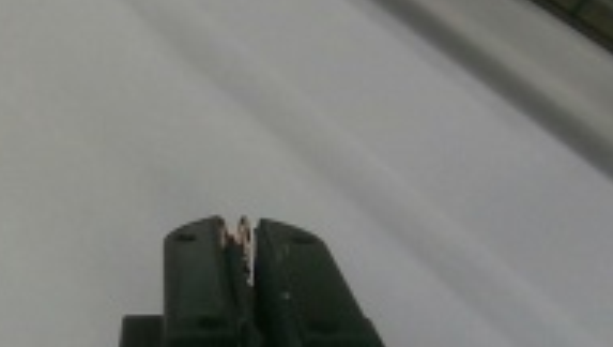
Tell me: point <547, 123> or point <155, 210>, which is nearer the camera? -> Point <155, 210>
Tell me: point <553, 146> or point <129, 162>, which is nearer the camera? -> Point <129, 162>
Tell me: point <117, 232> or point <284, 110>, which is nearer the camera? -> Point <117, 232>
So how far away from us is point <335, 329> in this picture? -> 79 mm
In the actual world, point <335, 329> is how far from point <129, 162>? -> 145 mm
